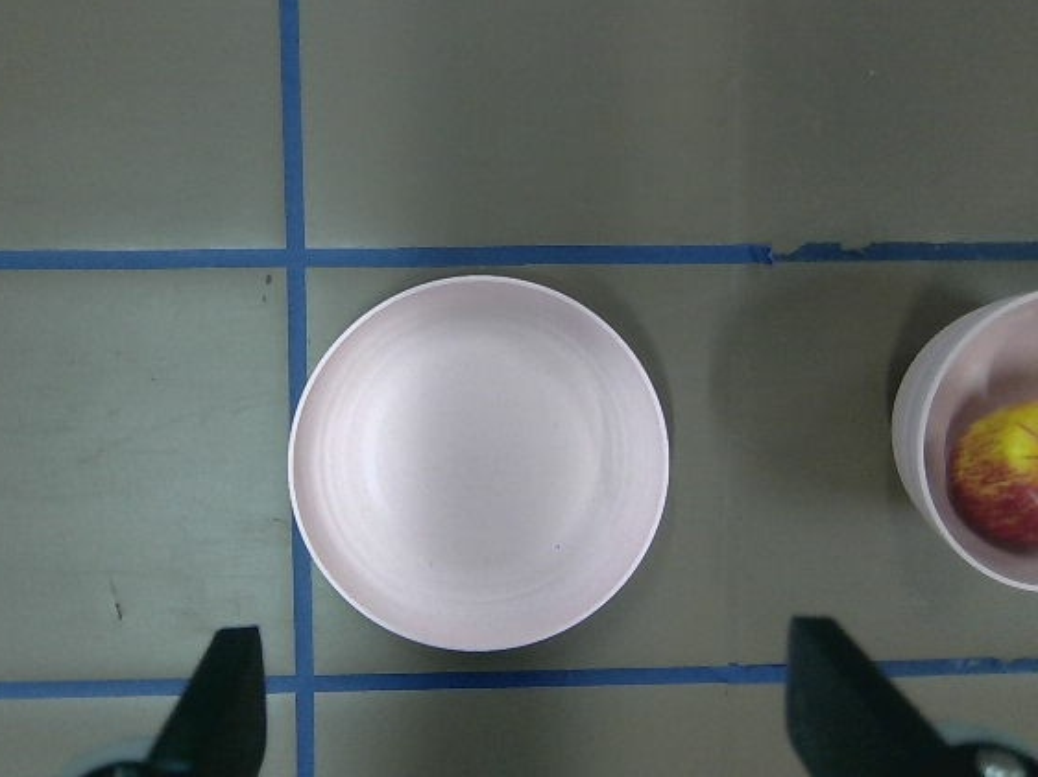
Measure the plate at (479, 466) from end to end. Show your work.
Physical size ≈ 20.0 cm
Edge pixels: (289, 464), (669, 464)
Size in the image = 669 - 289 = 380 px
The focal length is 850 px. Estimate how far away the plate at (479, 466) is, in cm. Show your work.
Depth = focal length * physical size / size in the image = 850 * 20.0 / 380 = 44.7 cm
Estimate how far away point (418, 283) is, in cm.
46.6
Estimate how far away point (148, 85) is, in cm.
45.2
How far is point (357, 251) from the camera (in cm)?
46.4
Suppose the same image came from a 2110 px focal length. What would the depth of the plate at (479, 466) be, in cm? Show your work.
Depth = focal length * physical size / size in the image = 2110 * 20.0 / 380 = 111.1 cm
